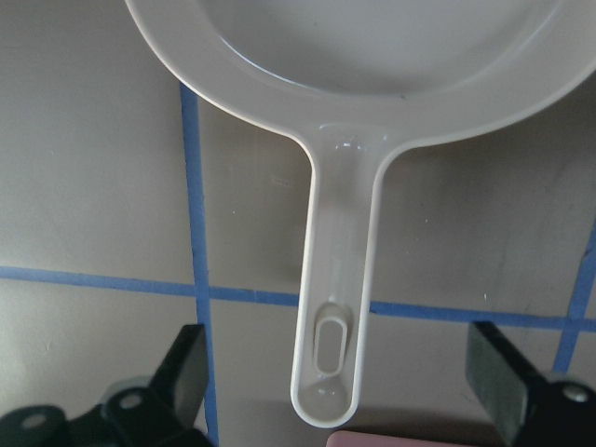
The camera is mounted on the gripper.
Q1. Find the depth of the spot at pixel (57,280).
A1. 302 mm

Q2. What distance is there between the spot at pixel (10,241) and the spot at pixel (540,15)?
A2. 343 mm

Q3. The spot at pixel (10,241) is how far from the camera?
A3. 295 mm

